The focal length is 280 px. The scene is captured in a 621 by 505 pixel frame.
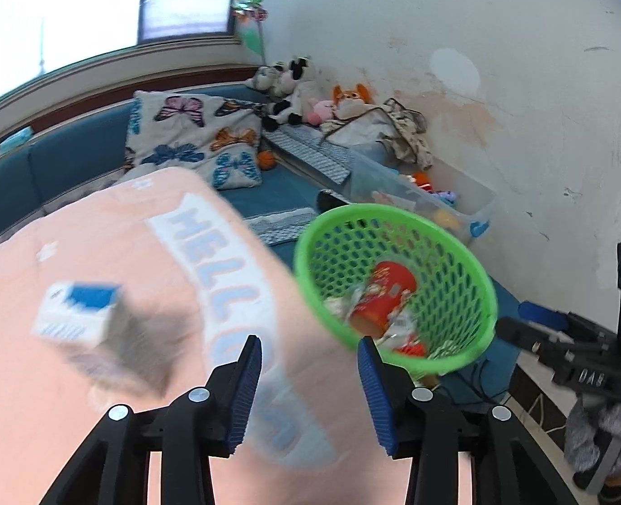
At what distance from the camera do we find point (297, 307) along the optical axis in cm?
27.5

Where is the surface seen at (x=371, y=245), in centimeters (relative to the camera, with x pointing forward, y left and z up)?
(45.2, -9.9, 1.2)

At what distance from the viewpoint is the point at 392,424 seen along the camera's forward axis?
0.216 feet

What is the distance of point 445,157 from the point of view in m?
0.849

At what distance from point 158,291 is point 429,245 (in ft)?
1.270

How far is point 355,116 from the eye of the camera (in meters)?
0.967

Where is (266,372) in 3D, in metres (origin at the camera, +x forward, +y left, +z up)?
(0.220, 0.037, -0.102)

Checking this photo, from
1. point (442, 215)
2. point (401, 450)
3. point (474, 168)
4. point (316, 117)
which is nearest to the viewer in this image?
point (401, 450)

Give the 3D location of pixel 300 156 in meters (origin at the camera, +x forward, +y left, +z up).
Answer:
(1.086, 0.041, 0.389)

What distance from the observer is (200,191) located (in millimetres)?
421

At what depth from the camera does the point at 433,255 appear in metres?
0.415

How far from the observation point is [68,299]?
0.121 meters

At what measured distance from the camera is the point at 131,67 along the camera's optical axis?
1.157 m

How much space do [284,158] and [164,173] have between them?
79.9cm

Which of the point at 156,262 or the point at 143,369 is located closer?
the point at 143,369

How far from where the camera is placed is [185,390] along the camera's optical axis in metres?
0.193

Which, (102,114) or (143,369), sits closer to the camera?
(143,369)

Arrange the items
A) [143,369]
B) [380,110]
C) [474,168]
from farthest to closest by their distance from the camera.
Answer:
[380,110] → [474,168] → [143,369]

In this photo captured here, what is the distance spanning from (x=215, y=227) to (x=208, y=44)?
1801 mm

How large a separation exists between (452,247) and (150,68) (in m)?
1.883

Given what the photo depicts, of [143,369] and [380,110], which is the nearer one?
[143,369]

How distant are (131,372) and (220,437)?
122 millimetres

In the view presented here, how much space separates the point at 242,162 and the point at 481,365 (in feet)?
3.513
